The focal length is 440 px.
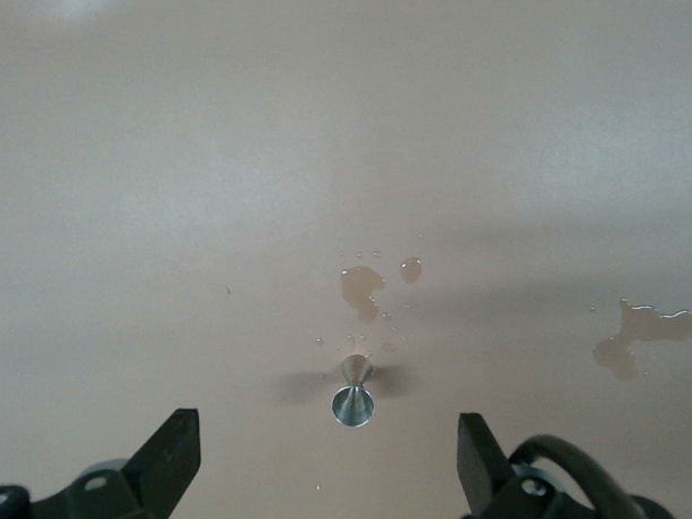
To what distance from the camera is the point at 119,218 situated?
594mm

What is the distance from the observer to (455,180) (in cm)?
56.5

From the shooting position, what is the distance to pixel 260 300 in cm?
59.6

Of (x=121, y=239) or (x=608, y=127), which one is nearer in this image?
(x=608, y=127)

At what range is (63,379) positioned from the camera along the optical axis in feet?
2.052

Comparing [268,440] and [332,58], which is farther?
[268,440]

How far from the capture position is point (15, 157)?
592mm

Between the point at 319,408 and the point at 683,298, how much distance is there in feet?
1.672

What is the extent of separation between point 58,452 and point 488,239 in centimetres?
68.0

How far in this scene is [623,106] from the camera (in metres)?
0.544

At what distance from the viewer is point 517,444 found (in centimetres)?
60.0

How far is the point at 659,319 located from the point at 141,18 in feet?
2.553

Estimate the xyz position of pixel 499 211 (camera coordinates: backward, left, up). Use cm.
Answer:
(-56.7, -19.9, 6.2)

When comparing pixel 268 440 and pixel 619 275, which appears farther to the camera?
pixel 268 440

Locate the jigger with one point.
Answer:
[353, 395]

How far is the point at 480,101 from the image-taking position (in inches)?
21.75

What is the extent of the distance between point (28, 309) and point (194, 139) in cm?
33.5

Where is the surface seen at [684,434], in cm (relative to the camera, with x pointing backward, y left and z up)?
(-58.6, -46.7, -24.2)
